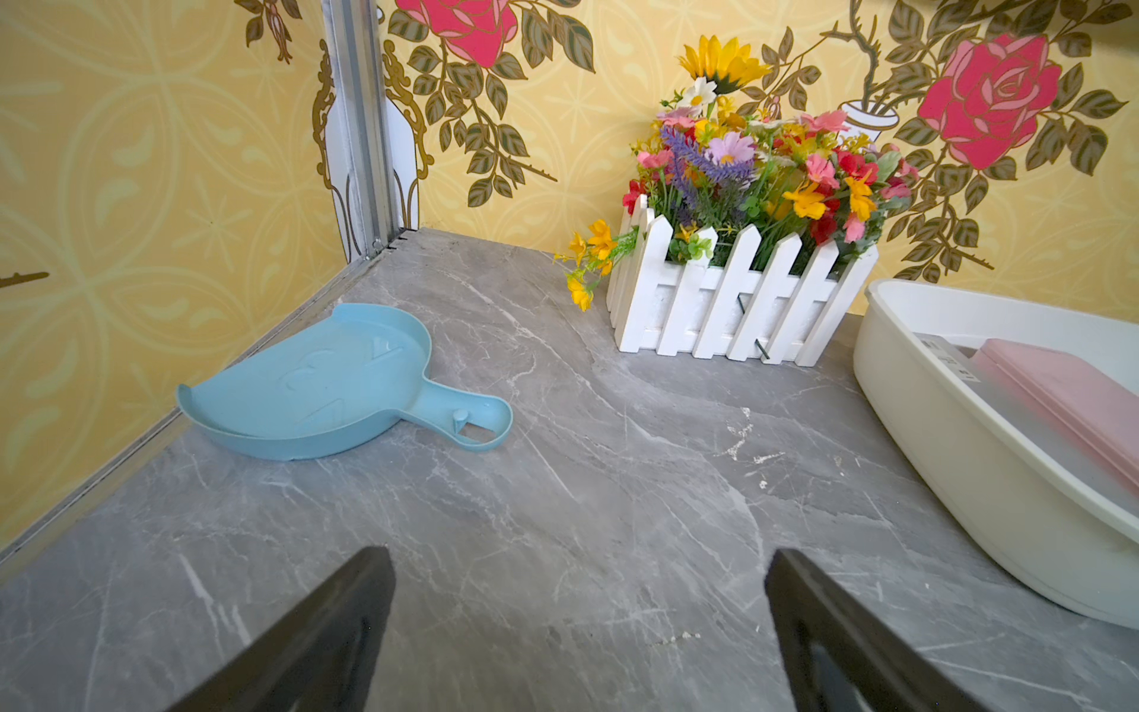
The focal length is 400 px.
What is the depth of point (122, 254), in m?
0.249
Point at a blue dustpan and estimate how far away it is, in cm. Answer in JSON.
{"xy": [326, 389], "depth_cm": 27.6}
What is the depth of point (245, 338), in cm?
35.5
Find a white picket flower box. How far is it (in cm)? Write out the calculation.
Position in the image: (674, 305)
Edge pixels: (724, 354), (752, 225)
Span in the image = √((752 - 724)² + (354 - 225)²) = 132 px
Actual span ≈ 11.8 cm
Depth = focal length · actual span / span in the image = 400 · 11.8 / 132 = 35.8 cm
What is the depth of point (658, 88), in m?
0.429
